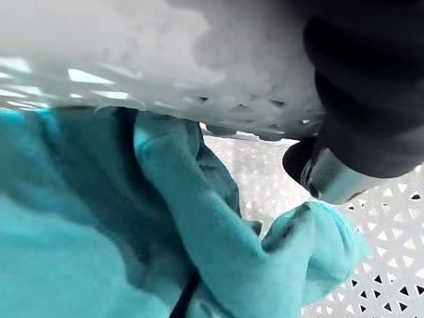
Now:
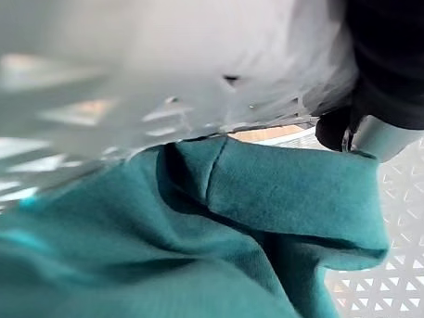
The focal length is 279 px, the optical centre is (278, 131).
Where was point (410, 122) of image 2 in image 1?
on the gripper
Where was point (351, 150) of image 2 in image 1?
on the gripper
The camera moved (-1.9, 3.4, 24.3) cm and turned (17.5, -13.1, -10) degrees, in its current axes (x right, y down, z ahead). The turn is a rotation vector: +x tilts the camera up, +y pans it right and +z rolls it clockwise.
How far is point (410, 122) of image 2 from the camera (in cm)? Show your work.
Match in image 1: it moves with the camera, so can't triangulate
Depth ≈ 8.5 cm
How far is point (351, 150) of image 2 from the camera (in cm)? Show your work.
Match in image 1: it moves with the camera, so can't triangulate
Depth ≈ 9.1 cm
